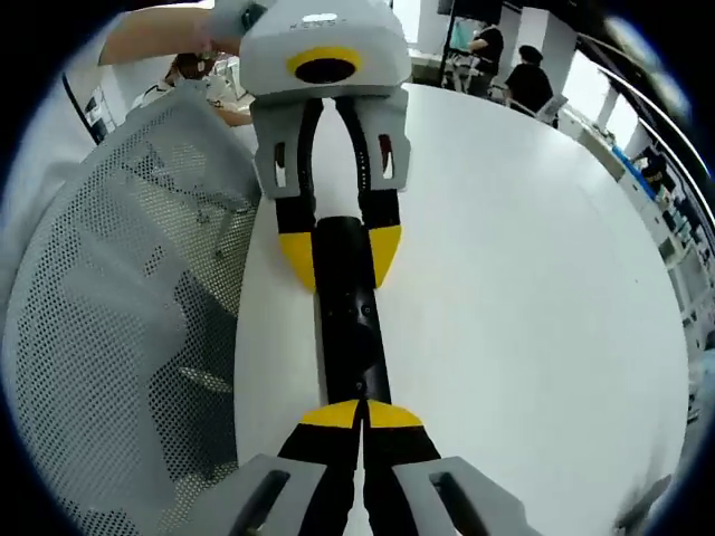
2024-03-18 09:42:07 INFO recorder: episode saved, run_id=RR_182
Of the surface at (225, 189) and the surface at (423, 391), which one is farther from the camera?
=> The surface at (225, 189).
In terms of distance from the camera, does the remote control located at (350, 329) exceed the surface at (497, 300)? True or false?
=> False.
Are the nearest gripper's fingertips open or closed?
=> Closed
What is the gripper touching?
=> A long black object
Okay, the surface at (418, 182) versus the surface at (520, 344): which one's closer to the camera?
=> The surface at (520, 344).
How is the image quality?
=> The image is brightly lit but a little soft, with fisheye distortion and dark corners.
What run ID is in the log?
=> The run ID in the log is RR_182.
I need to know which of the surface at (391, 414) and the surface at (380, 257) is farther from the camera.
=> The surface at (380, 257).
